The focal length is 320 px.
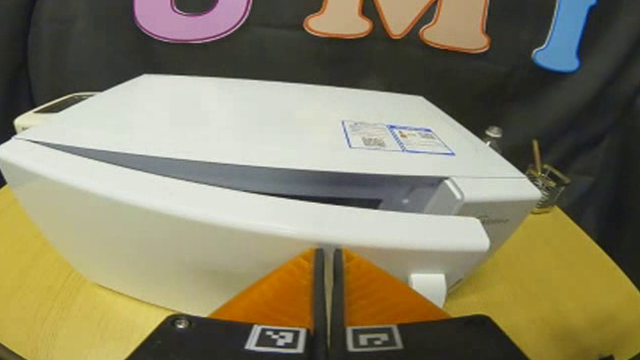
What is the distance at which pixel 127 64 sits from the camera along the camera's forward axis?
551 millimetres

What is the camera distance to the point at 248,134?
216 mm

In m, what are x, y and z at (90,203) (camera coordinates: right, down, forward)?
(-0.125, 0.020, 0.141)

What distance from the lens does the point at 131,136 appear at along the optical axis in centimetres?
18.3

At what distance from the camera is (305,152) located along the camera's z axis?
0.201m

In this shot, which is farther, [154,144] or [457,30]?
[457,30]

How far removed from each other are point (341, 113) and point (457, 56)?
0.362m

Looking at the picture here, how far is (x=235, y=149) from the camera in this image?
0.193 m

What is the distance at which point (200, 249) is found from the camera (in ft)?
0.503

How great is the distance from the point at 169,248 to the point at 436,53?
20.97 inches

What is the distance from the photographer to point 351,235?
0.143 meters

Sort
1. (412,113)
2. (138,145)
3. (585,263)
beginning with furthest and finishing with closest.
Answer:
(585,263) > (412,113) > (138,145)

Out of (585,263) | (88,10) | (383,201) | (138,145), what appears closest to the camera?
(138,145)

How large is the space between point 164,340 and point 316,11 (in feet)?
1.781

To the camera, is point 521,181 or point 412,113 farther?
point 412,113

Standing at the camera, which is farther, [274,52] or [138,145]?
[274,52]

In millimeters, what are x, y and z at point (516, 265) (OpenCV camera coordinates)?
(294, 159, 403)

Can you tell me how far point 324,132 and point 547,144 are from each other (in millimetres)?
627

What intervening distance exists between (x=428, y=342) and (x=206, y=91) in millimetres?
307

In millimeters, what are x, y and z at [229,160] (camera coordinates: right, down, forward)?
(-53, -12, 179)

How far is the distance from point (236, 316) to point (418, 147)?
186 mm

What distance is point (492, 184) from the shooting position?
7.51 inches

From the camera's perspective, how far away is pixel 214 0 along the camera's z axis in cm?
46.6
